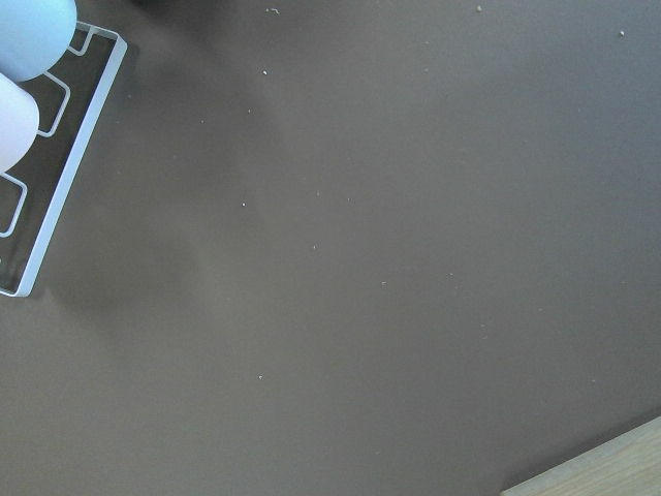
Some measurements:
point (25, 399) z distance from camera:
377 mm
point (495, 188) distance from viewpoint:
373 mm
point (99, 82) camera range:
403 mm
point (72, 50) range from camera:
393 mm
